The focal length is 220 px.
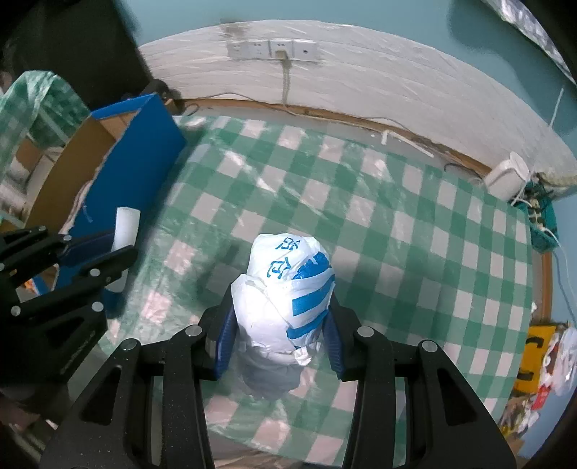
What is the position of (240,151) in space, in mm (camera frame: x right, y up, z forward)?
(-54, 114, 292)

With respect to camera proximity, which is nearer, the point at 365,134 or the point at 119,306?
the point at 119,306

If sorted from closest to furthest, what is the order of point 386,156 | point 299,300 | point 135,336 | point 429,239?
point 299,300 → point 135,336 → point 429,239 → point 386,156

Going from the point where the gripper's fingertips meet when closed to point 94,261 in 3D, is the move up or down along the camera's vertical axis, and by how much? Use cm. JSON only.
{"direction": "up", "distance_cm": 1.9}

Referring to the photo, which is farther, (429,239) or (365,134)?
(365,134)

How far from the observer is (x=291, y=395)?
18.6cm

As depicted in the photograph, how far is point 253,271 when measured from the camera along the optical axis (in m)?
0.096

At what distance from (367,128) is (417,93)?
0.262 meters

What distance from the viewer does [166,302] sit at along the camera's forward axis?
9.02 inches

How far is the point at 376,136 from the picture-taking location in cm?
74.7

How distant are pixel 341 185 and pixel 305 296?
0.216 m

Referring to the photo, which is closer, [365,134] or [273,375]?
[273,375]

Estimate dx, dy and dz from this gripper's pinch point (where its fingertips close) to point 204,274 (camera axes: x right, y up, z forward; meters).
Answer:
(-0.087, -0.010, 0.115)

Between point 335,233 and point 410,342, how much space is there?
16.2 cm

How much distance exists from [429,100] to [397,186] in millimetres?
605

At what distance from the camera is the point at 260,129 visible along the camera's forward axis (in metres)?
0.298

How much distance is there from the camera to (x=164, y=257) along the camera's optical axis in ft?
0.804

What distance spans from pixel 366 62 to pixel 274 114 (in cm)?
44.5

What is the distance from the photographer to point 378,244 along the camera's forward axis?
0.247 meters

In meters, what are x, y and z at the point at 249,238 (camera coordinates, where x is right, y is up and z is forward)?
(-0.035, -0.005, 0.259)

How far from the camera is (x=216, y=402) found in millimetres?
181

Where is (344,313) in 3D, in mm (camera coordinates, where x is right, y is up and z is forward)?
(28, -34, 89)

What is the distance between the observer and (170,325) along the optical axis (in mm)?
220

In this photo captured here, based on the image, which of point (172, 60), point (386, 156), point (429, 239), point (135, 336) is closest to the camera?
point (135, 336)

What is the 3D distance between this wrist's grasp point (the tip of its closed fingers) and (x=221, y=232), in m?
0.154

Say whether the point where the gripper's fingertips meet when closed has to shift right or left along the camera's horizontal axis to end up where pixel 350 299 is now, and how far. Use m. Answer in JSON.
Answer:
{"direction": "right", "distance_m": 0.078}

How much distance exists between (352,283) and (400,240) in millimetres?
81
